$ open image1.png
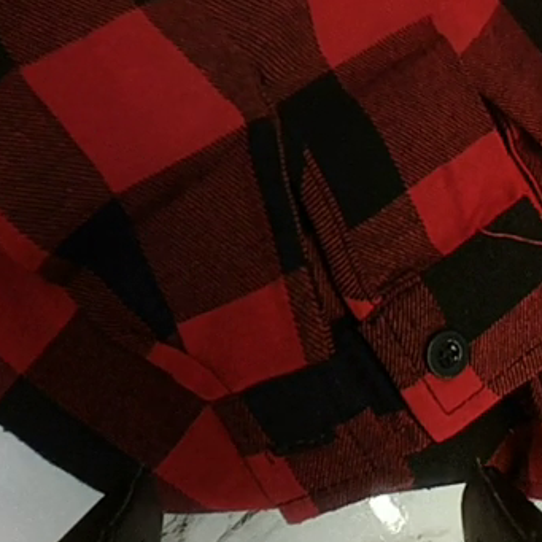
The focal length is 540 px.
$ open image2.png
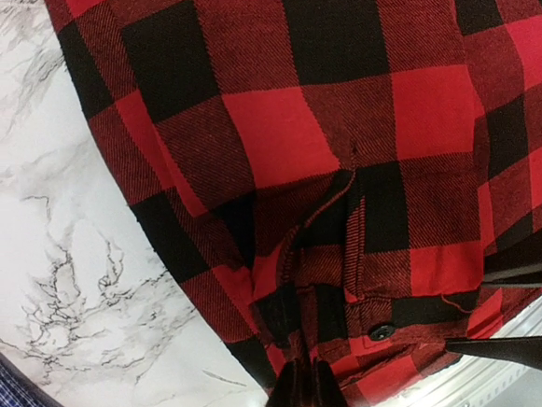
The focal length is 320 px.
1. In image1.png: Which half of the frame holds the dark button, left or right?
right
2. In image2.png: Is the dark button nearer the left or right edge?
right
